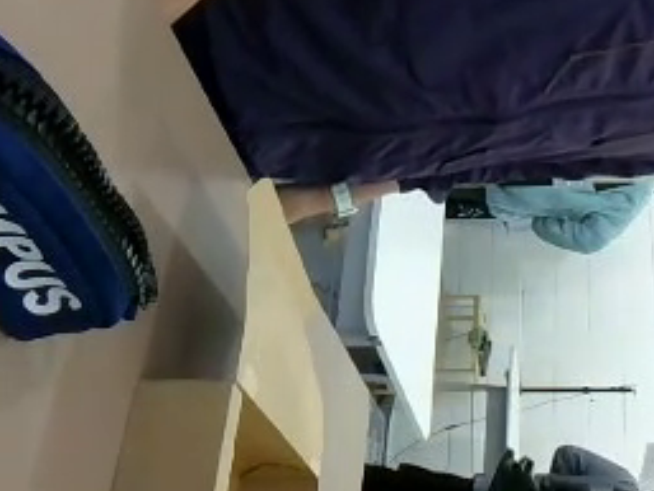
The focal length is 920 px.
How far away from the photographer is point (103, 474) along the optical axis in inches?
25.92

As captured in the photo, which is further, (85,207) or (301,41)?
(301,41)

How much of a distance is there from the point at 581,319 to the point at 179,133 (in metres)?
4.369

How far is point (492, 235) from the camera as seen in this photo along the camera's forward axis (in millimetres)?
5291

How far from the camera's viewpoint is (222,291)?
885 millimetres

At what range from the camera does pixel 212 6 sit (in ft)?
3.031

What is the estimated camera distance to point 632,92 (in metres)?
0.888

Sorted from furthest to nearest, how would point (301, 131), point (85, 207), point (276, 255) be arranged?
point (301, 131)
point (276, 255)
point (85, 207)

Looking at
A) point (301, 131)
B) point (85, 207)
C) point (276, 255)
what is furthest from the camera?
point (301, 131)

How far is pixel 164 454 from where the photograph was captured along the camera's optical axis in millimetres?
673

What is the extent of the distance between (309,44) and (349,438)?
2.045 ft

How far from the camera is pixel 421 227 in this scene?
1.914 metres

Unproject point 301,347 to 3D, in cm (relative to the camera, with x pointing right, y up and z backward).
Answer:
(-2.5, -9.8, -88.8)

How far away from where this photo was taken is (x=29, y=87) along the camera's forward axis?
1.410 feet

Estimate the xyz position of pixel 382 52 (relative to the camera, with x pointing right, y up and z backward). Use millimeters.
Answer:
(53, 187, -875)

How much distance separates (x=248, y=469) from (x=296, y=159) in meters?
0.334

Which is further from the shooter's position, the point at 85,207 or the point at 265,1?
the point at 265,1

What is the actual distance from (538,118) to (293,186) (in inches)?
11.50

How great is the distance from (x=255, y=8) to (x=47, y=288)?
1.584 ft

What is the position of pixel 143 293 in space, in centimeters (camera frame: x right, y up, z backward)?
(-11.0, -2.8, -54.7)

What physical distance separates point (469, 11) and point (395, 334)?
893 millimetres

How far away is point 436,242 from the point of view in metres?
2.096
